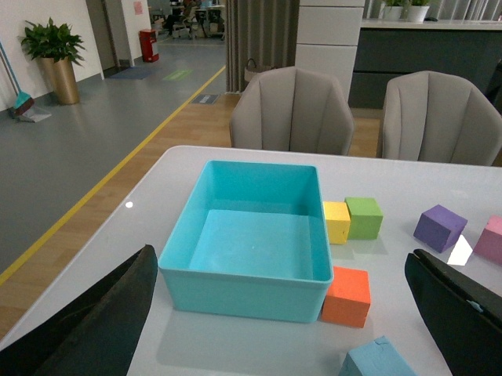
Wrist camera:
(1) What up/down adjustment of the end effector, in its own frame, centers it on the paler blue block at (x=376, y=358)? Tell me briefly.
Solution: A correction of 27.8 centimetres down.
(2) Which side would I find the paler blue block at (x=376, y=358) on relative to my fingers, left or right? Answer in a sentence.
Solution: That's right.
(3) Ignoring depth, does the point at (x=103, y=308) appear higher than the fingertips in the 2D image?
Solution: No.
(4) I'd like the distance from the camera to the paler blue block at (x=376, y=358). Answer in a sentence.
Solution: The paler blue block at (x=376, y=358) sits about 36.1 centimetres away.
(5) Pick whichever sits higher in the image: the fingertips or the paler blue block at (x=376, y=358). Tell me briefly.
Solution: In the image, the fingertips appear higher than the paler blue block at (x=376, y=358).
